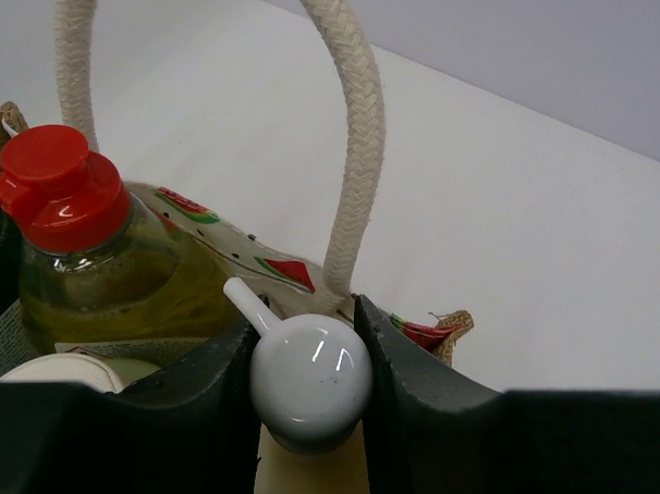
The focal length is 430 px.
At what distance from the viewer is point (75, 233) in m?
0.11

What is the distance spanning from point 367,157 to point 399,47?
1.454 feet

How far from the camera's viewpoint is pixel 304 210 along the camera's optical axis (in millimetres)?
365

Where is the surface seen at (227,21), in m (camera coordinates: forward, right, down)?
(0.508, -0.124, -0.272)

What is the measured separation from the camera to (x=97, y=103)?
1.333 feet

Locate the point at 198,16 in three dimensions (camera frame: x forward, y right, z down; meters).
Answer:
(0.507, -0.158, -0.277)

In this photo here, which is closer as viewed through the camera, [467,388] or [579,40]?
[467,388]

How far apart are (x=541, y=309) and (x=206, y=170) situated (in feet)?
1.00

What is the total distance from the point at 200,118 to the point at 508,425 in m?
0.42

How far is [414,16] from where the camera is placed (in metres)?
0.47

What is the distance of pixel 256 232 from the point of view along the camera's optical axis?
0.35 m

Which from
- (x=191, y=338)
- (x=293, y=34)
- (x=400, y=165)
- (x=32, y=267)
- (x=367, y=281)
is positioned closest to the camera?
(x=32, y=267)

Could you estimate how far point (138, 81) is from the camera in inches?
16.98

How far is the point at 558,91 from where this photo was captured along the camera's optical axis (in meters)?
0.45

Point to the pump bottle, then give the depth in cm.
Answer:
(308, 380), 9.9 cm

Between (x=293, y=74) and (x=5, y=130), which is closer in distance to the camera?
(x=5, y=130)

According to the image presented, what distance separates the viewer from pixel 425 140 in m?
0.43

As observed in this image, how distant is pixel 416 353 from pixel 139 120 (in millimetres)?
392
